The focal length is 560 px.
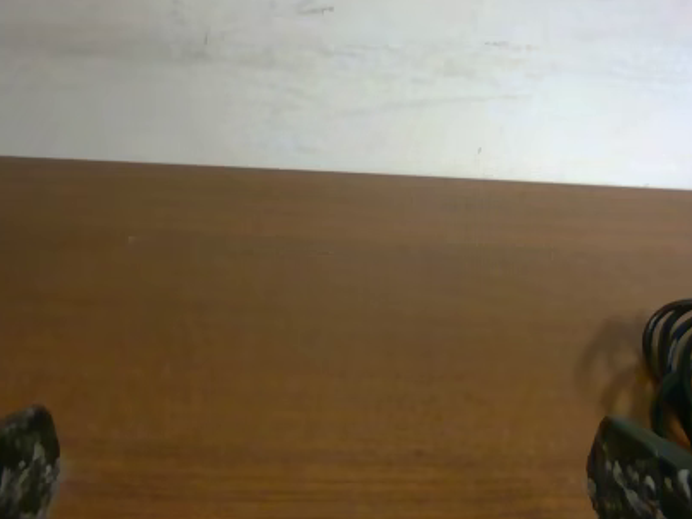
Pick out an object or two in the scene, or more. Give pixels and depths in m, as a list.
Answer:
- scuffed white wall [334, 38]: 0.552 m

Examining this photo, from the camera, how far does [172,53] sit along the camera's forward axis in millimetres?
566

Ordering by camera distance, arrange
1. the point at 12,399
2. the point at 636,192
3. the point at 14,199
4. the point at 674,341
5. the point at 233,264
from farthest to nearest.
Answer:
the point at 636,192 > the point at 14,199 > the point at 233,264 > the point at 674,341 > the point at 12,399

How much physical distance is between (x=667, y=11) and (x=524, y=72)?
13.9cm

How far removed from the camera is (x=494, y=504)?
0.281 metres

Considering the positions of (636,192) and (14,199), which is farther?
(636,192)

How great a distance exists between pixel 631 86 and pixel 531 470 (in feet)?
1.442

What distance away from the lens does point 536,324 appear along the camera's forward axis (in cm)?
40.5

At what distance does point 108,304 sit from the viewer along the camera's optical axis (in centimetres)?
40.6

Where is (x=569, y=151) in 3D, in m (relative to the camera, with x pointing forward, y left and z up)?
(0.607, -0.244, 0.118)

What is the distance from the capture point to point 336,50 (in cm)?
55.8

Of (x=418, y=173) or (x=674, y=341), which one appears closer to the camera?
(x=674, y=341)

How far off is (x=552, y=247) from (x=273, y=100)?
32.0 centimetres

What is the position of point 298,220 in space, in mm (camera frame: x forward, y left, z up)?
(526, 45, 37)

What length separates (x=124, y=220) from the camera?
0.513m

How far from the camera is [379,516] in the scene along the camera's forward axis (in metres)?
0.273

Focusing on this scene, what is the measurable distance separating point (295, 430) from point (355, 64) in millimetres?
390

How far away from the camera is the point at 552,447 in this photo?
0.313 m
